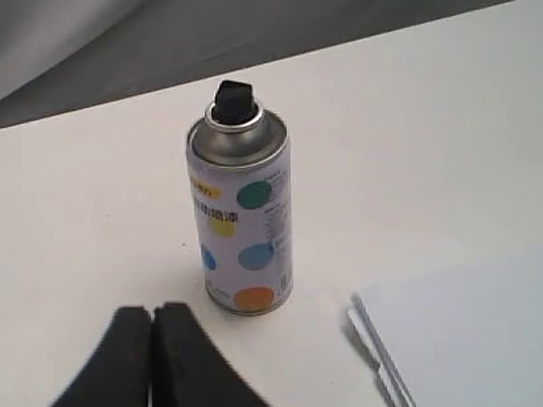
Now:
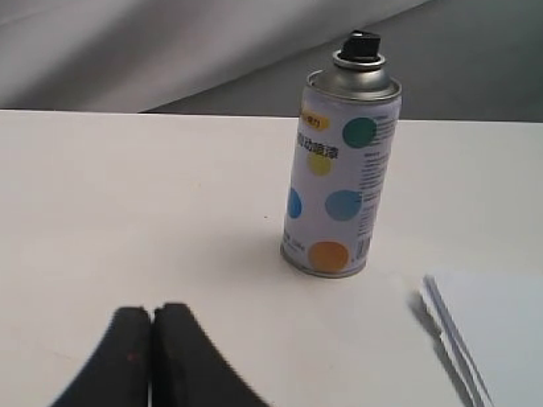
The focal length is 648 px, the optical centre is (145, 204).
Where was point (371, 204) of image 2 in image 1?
[284, 244]
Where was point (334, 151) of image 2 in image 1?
[234, 215]
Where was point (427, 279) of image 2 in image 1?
[355, 298]
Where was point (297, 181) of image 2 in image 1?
[206, 240]
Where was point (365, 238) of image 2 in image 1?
[286, 272]
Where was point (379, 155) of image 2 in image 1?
[280, 205]
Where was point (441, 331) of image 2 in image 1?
[379, 364]
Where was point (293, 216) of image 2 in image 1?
[210, 267]
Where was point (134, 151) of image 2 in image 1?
[30, 183]
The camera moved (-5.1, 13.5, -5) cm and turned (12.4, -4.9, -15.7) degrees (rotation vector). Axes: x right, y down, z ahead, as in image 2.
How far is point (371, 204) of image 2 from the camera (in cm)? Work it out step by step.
Match in image 1: (284, 244)
Lens distortion: small
Corrected for the turn = (284, 244) rotated by (-12.4, 4.9, 15.7) degrees = (313, 437)
Parallax in y = 437 - 204 = 233 px
Pixels from centre = 437 - 204 = 233 px
Depth = (focal length * move down - pixels from centre * move ahead) / parallax = (648 * 13.5 - 233 * (-5)) / 233 = (8748 - (-1165)) / 233 = 9913 / 233 = 42.5 cm
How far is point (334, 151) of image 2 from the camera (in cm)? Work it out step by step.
Match in image 1: (234, 215)
Lens distortion: small
Corrected for the turn = (234, 215) rotated by (-12.4, 4.9, 15.7) degrees = (268, 391)
Parallax in y = 391 - 151 = 240 px
Pixels from centre = 391 - 204 = 187 px
Depth = (focal length * move down - pixels from centre * move ahead) / parallax = (648 * 13.5 - 187 * (-5)) / 240 = (8748 - (-935)) / 240 = 9683 / 240 = 40.3 cm
